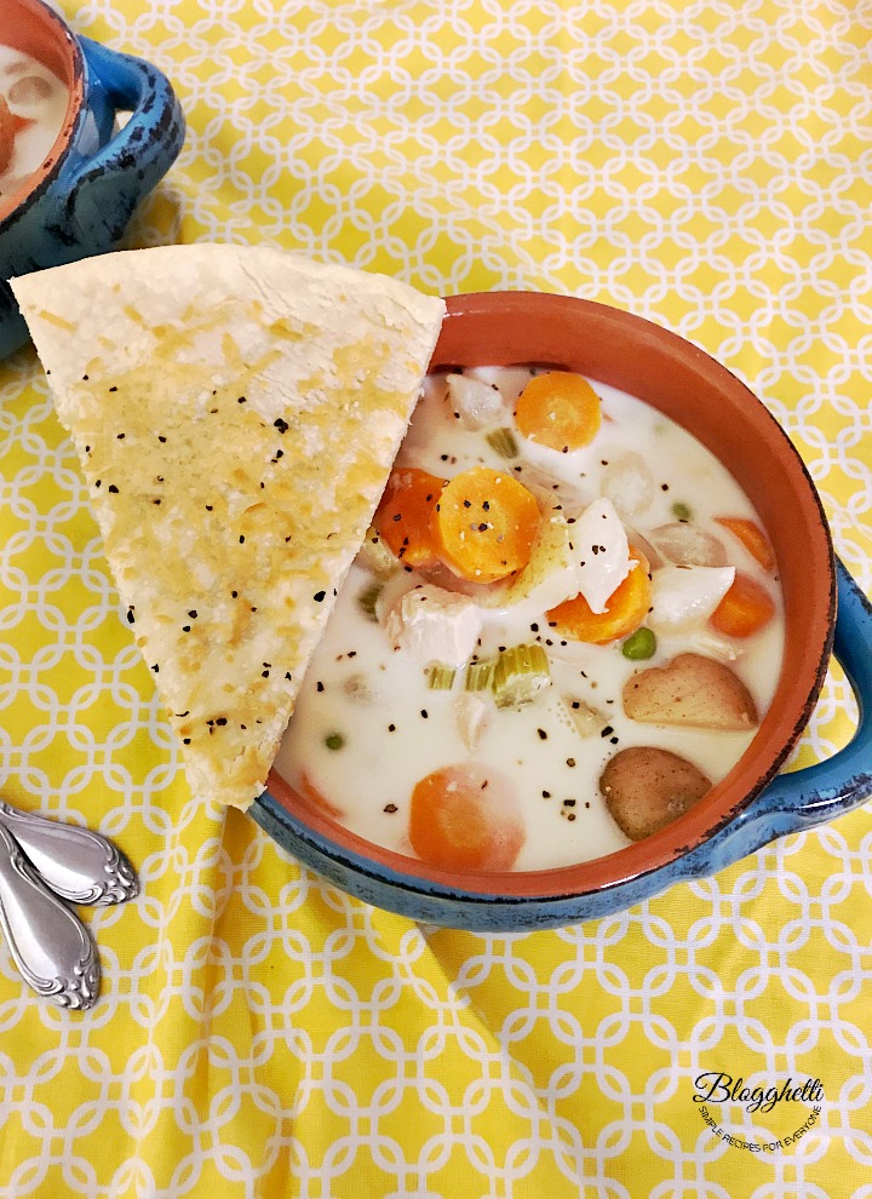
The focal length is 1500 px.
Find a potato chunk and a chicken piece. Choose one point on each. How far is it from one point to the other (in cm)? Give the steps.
Potato chunk: pixel (690, 695), depth ≈ 36.5 cm
Chicken piece: pixel (434, 625), depth ≈ 36.6 cm
Gap in the image plane ≈ 6.5 cm
Depth gap = 36.6 - 36.5 = 0.1 cm
Distance = √(gap in the image plane² + depth gap²) = √(6.5² + 0.1²) = 6.5 cm
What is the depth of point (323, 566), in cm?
35.4
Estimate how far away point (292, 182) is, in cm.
49.5
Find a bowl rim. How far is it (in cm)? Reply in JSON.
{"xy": [791, 678], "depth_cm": 34.6}
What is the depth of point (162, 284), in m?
0.375
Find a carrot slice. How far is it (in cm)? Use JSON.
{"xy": [485, 525], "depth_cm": 37.6}
